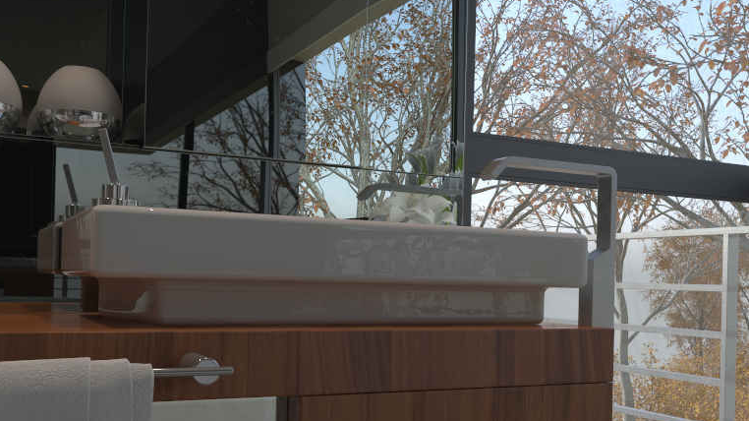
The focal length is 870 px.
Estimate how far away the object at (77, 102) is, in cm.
149.0
